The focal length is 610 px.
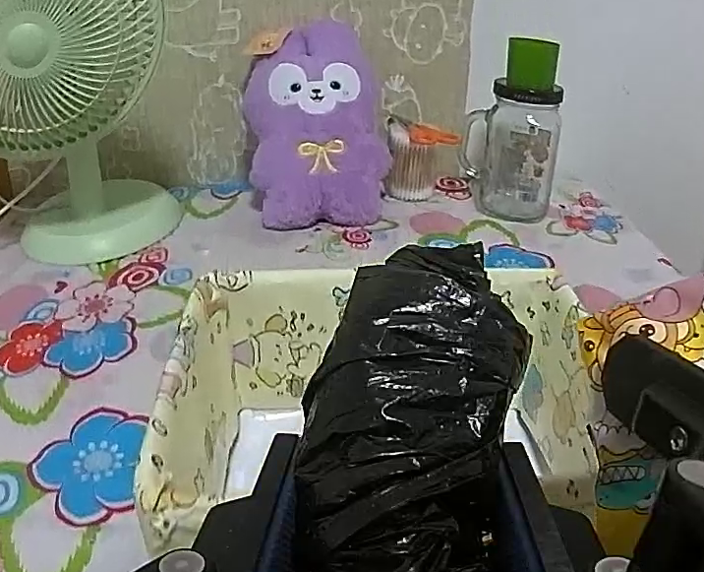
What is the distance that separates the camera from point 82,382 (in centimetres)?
39.0

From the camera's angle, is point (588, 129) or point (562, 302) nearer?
point (562, 302)

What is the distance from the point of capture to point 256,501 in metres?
0.09

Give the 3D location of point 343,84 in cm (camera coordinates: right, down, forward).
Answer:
(-1.0, -20.6, 59.6)

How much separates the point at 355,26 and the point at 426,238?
0.878 feet

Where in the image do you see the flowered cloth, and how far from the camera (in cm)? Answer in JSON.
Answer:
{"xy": [14, 396], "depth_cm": 37.4}

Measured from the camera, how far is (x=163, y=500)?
0.18 meters

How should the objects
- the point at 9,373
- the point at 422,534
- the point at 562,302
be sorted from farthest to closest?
the point at 9,373
the point at 562,302
the point at 422,534

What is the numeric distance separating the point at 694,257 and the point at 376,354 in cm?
94.0

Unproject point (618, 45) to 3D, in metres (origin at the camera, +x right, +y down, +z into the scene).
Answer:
(0.342, -0.315, 0.689)

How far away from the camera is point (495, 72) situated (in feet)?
2.28

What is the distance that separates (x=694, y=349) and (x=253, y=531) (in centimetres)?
10.0

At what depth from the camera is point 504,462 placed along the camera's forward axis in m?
0.10

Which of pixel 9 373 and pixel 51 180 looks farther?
pixel 51 180

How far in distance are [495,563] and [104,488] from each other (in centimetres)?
28.2

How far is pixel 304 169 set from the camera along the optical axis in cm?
57.8

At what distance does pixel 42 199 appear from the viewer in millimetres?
671

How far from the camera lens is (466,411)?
0.342 ft

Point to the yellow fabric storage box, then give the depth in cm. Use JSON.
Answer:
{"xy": [190, 396], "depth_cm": 25.6}
